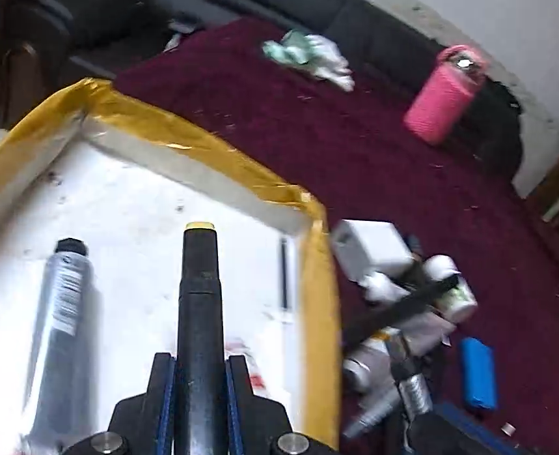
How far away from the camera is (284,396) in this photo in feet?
0.658

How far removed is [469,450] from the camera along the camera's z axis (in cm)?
11.7

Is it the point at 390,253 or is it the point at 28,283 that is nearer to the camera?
the point at 28,283

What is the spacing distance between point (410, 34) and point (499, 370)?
1504 mm

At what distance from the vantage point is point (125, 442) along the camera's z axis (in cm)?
7.0

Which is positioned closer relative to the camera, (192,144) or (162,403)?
(162,403)

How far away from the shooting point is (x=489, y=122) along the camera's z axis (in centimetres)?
153.8

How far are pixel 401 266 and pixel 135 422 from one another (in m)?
0.269

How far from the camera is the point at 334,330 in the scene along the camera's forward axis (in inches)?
7.86

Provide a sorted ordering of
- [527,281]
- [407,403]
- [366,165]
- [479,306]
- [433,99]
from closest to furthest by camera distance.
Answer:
[407,403]
[479,306]
[366,165]
[527,281]
[433,99]

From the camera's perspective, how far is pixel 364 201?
1.333 feet

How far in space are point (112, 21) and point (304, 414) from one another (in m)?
1.384

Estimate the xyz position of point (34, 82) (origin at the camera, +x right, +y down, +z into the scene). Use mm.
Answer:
(-777, -503, 1082)

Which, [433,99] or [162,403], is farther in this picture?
[433,99]

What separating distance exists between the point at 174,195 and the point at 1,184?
11.9 cm

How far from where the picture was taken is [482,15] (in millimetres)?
1479

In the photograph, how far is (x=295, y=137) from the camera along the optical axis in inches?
16.86

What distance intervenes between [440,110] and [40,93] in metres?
1.177

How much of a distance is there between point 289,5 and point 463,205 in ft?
3.847

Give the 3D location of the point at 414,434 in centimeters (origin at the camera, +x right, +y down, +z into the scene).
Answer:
(5.4, 7.4, 13.0)

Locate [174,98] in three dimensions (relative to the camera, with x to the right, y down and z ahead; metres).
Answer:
(-0.096, -0.124, 0.360)

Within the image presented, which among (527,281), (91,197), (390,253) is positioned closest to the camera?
(91,197)

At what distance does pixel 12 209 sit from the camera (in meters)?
0.179
